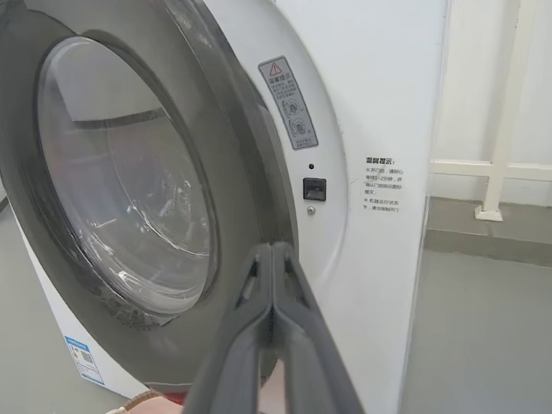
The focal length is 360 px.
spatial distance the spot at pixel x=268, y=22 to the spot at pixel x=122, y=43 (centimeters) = 12.6
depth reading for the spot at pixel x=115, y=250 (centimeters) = 49.4
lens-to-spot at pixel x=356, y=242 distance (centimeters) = 33.8
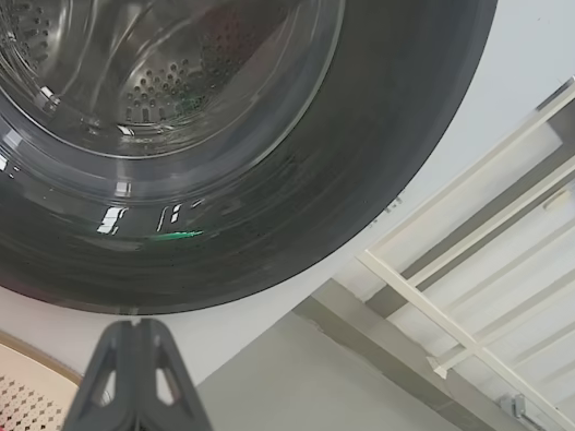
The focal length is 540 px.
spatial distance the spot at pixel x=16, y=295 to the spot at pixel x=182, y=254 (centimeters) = 18.5
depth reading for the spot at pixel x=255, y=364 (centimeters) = 123.4
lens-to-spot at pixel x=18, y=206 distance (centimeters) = 42.3
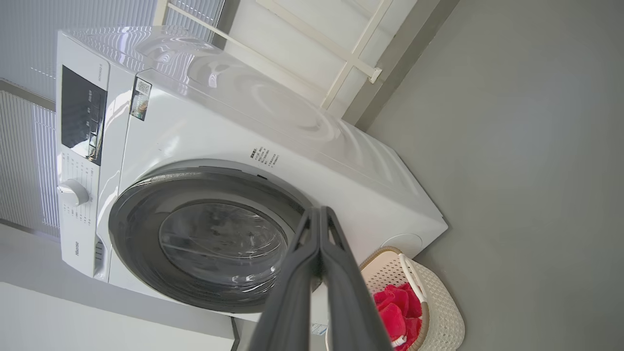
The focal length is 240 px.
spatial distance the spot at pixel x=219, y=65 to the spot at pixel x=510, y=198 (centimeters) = 78.2
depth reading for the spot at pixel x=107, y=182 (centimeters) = 47.5
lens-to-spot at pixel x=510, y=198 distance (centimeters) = 50.0
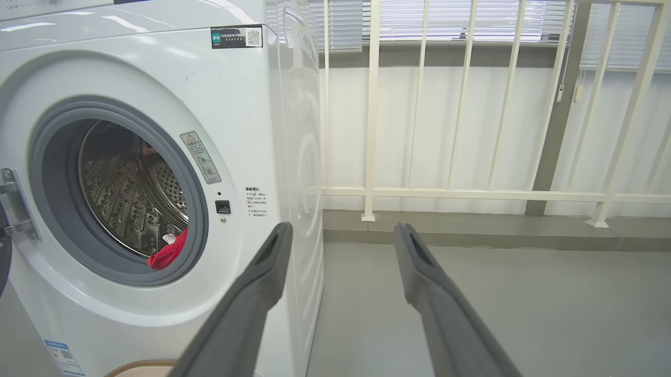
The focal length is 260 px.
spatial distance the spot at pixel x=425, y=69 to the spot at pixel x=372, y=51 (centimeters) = 30.6
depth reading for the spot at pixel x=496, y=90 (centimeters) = 123.5
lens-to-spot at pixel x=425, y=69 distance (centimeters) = 124.6
